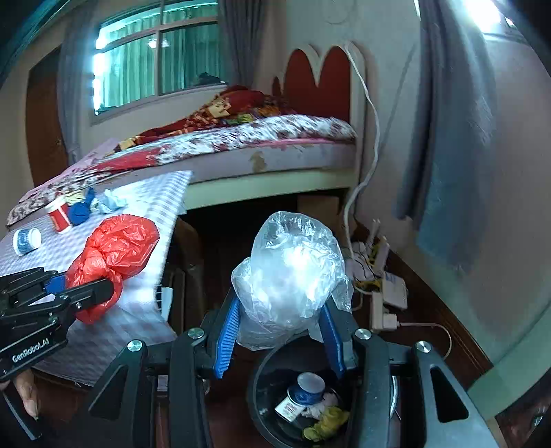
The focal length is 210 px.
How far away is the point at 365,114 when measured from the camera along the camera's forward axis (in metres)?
0.743

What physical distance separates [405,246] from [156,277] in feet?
2.641

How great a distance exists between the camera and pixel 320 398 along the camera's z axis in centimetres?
38.5

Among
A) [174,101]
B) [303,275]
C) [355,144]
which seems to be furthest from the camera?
[174,101]

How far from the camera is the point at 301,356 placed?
395 mm

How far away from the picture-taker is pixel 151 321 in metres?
0.185

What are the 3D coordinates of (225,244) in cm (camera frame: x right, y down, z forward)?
(-24.9, 3.7, 100.4)

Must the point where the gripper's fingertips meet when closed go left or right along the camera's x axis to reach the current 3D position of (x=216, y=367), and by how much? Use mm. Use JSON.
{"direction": "left", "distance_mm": 23}

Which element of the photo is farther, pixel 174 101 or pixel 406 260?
pixel 174 101

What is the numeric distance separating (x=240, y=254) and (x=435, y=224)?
0.770 m

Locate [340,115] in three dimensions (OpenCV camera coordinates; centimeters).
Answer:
(29.8, -57.0, 84.4)

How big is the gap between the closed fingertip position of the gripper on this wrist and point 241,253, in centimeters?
82.8

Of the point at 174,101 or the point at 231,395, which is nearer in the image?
the point at 231,395

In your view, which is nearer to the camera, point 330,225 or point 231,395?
point 231,395

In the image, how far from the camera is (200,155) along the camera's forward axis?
0.653 metres

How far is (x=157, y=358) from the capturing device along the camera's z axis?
62 mm

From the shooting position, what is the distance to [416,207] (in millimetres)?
477

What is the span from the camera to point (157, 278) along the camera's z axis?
8.38 inches

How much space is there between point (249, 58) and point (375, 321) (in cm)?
228.9

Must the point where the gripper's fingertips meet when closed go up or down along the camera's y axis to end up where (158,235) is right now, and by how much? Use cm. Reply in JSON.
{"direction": "up", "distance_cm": 3.8}

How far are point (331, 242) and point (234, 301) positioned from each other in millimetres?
57

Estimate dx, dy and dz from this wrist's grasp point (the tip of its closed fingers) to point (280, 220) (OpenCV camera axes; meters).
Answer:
(0.001, -0.045, -0.022)

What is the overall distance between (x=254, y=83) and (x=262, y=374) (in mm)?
2251

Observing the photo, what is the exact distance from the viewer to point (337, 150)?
79.2 cm

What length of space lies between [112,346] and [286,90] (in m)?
1.810

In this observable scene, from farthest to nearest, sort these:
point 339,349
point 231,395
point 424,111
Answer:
1. point 231,395
2. point 424,111
3. point 339,349

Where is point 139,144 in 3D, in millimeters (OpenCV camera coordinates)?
(-978, -659, 1166)
